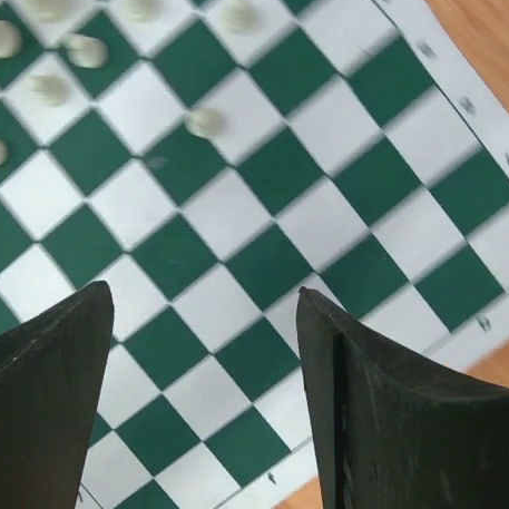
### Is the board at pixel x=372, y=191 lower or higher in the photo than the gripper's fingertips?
Higher

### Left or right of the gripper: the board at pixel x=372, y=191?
Right

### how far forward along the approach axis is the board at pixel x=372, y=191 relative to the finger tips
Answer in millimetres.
103 millimeters

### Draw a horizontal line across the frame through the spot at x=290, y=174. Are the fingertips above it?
No

